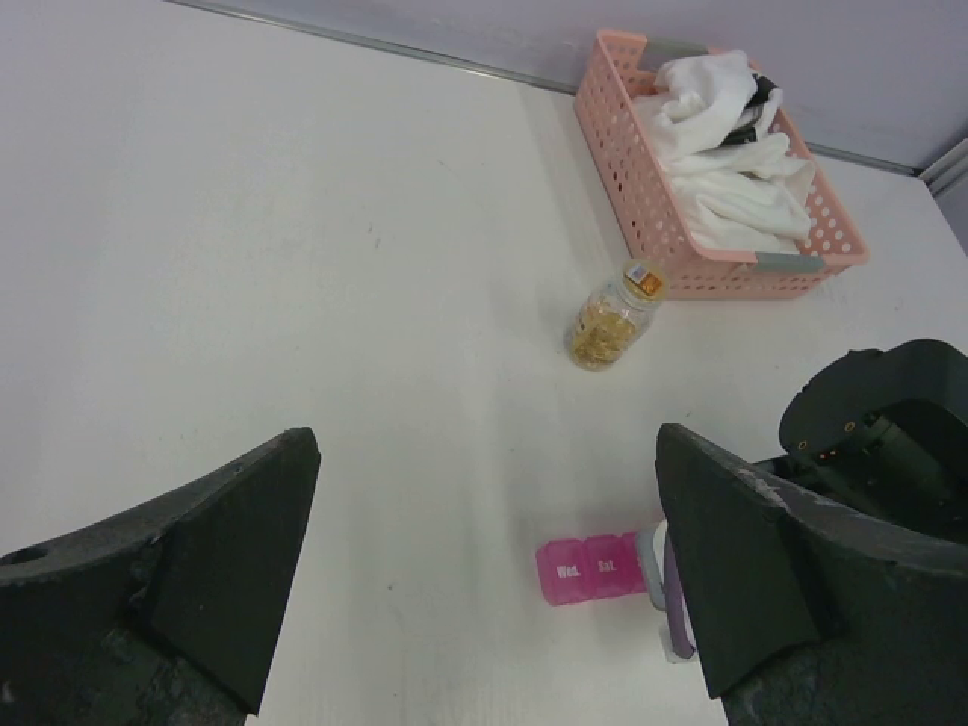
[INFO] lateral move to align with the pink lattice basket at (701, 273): right by 18 cm
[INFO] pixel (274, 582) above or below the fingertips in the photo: below
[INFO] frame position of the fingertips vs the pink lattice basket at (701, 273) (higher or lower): lower
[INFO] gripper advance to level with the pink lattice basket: 30 cm
